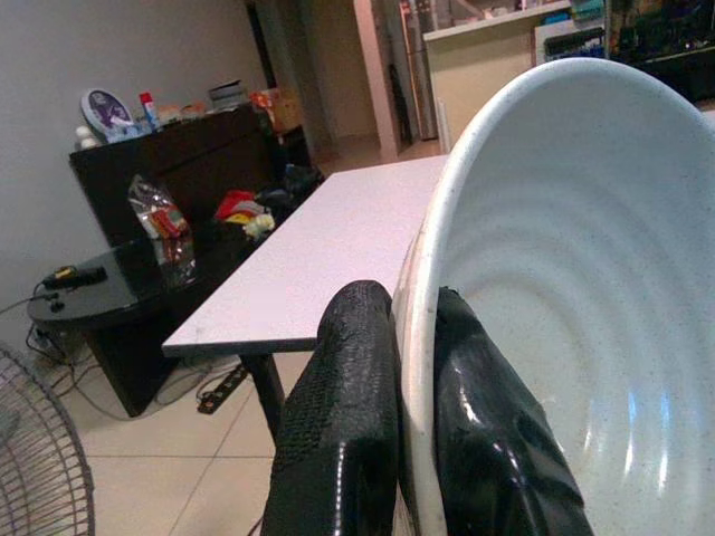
Query: Depth estimate for pixel (666, 171), please. [centimeters] Tell me briefly.
Result: Roughly 12.5cm from the viewpoint.
Query: Depth estimate for pixel (580, 66), please. [centimeters] Tell me briefly.
Result: Roughly 9.2cm from the viewpoint.
Query: Depth estimate for pixel (690, 478), please. [centimeters] Tell me briefly.
Result: Roughly 13.3cm from the viewpoint.
Query: Depth estimate for pixel (631, 431), please. [centimeters] Tell me briefly.
Result: Roughly 14.1cm from the viewpoint.
Query: Depth estimate for pixel (690, 162), please. [centimeters] Tell me briefly.
Result: Roughly 12.1cm from the viewpoint.
Query: Depth estimate for pixel (370, 296), please. [centimeters] Tell me briefly.
Result: Roughly 7.8cm from the viewpoint.
Query: Distance of pixel (46, 427) from the lens? [centimeters] Tell me briefly.
Result: 52.7cm.
